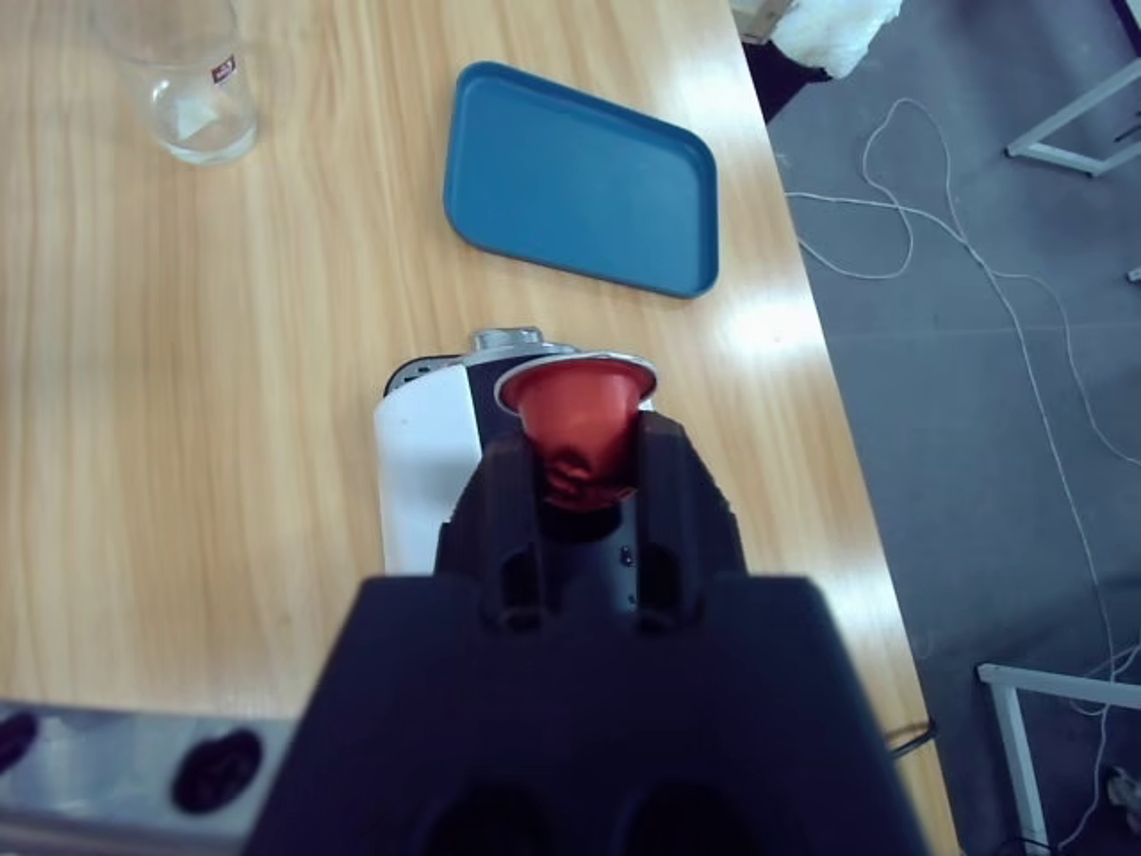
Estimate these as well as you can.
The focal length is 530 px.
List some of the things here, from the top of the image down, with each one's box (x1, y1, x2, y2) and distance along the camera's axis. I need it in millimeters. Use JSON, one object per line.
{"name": "white metal frame", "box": [1006, 59, 1141, 177], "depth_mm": 2108}
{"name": "blue tray", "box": [444, 62, 718, 298], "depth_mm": 429}
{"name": "white metal frame", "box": [977, 663, 1141, 845], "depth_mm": 1409}

